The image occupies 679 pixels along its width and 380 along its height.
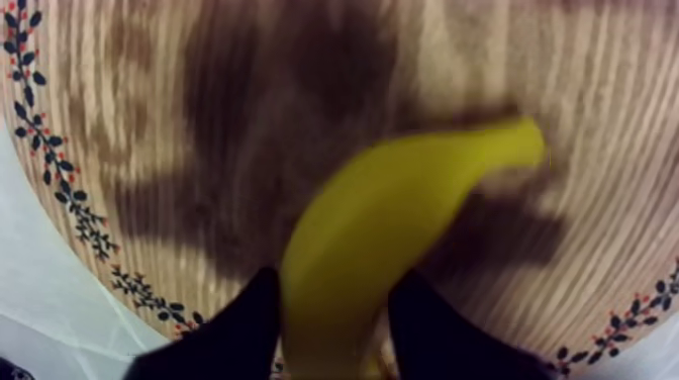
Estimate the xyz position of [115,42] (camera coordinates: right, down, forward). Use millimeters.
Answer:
(-76, -48, 104)

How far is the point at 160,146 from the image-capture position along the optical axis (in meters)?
0.121

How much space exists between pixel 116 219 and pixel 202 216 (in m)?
0.040

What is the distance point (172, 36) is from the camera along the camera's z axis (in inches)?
4.04

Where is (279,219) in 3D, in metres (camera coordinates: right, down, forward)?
(-0.024, 0.009, 0.130)

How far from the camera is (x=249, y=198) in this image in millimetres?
128

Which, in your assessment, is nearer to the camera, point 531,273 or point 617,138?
point 617,138

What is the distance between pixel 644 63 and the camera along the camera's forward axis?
8.7 centimetres

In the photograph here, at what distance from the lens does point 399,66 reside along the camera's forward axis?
0.101 m

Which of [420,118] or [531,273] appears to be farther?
[531,273]

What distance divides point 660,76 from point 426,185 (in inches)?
3.20

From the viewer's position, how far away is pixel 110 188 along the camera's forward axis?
0.129 metres

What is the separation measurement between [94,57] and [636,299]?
22.0 cm

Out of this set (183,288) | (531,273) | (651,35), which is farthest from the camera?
(183,288)

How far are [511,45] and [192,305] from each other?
152mm

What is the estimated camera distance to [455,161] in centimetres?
9.9

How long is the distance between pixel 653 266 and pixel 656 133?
2.14 inches

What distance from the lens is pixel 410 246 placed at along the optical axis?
10.3 cm

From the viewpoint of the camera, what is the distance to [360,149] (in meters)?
0.114

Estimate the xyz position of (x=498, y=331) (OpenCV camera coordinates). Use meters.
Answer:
(0.059, 0.056, 0.142)

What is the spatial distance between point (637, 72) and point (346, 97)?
0.088 metres

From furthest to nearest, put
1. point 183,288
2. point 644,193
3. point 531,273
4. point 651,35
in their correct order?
point 183,288, point 531,273, point 644,193, point 651,35

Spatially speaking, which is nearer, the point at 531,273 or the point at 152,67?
the point at 152,67
